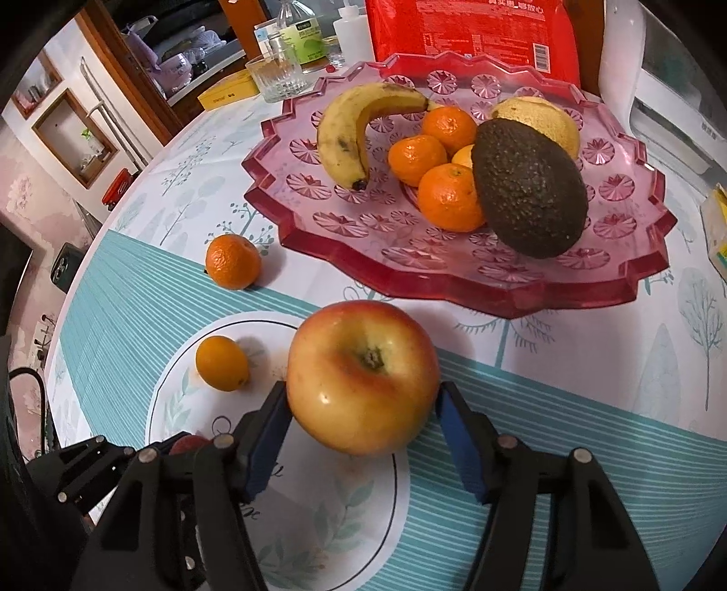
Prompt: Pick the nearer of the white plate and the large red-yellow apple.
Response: large red-yellow apple

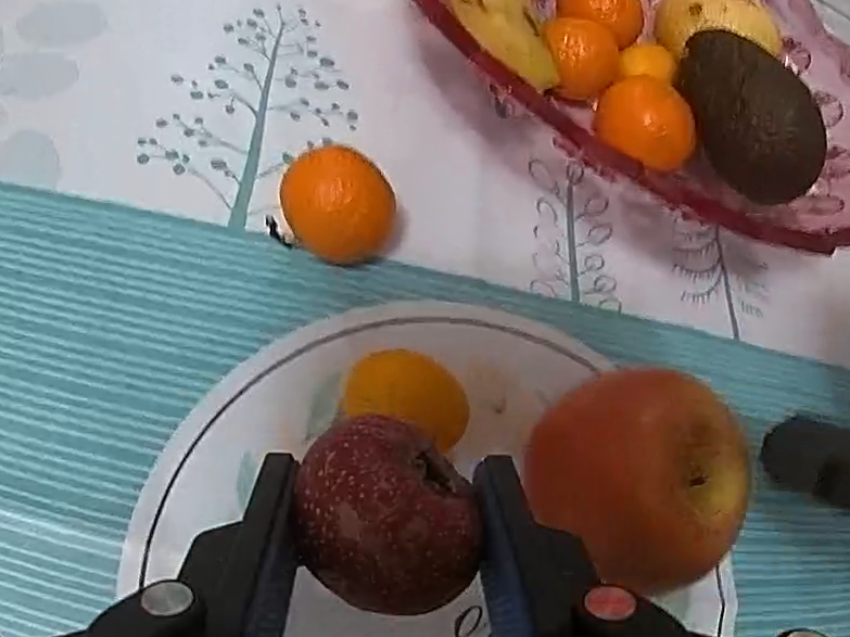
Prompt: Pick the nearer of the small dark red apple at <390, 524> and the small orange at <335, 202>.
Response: small dark red apple

